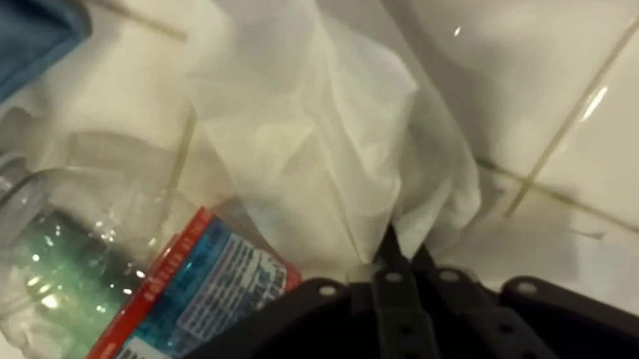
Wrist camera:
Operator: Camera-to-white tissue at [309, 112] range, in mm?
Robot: 149
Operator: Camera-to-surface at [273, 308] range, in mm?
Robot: 111
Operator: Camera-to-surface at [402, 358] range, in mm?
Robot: 88
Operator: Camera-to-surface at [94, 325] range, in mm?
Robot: 140
